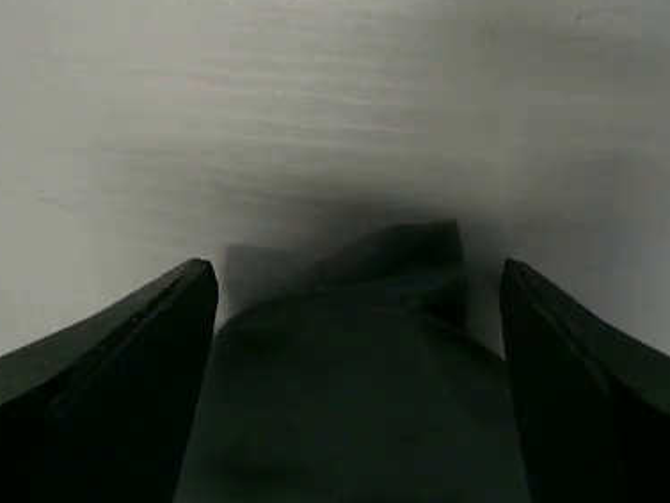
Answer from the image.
> How far does the grey cloth @ (350, 422) sit from the gripper fingertips, in meters? Format: JSON
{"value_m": 0.034}
